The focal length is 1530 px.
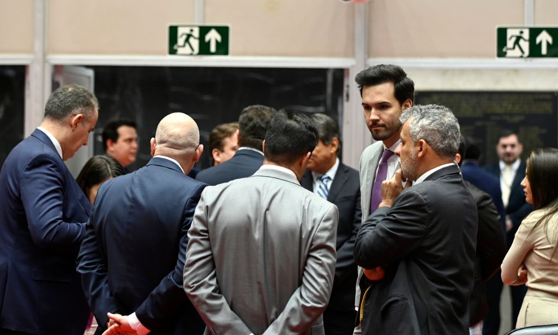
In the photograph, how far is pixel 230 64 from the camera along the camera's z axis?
1250 centimetres

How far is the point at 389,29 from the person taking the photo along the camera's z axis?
12405 millimetres

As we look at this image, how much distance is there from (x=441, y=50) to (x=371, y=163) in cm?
552

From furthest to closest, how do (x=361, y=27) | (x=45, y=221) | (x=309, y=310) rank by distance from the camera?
(x=361, y=27) > (x=45, y=221) > (x=309, y=310)

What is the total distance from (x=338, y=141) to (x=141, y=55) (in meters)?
3.89

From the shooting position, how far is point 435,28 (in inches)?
483

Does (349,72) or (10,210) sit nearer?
(10,210)

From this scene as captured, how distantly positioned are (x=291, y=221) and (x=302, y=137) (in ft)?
1.29

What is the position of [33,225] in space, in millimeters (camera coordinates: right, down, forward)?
(-1065, 252, 6658)

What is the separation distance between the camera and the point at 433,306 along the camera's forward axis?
5.48 meters

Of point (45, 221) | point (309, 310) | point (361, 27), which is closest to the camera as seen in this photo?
point (309, 310)

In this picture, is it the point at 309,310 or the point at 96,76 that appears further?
the point at 96,76

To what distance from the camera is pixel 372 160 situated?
6.89 meters

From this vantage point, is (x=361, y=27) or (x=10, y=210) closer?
(x=10, y=210)

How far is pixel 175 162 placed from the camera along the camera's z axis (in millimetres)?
6275

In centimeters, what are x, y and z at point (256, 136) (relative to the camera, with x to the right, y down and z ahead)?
(-12, -17, 842)

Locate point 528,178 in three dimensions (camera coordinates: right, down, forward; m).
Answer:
(1.25, 0.05, 7.66)

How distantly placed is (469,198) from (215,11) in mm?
7046

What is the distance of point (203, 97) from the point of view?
14061 mm

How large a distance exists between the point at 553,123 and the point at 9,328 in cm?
643

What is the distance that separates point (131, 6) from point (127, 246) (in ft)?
22.6

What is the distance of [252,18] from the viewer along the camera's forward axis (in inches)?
493

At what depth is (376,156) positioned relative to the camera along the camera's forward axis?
6.88m
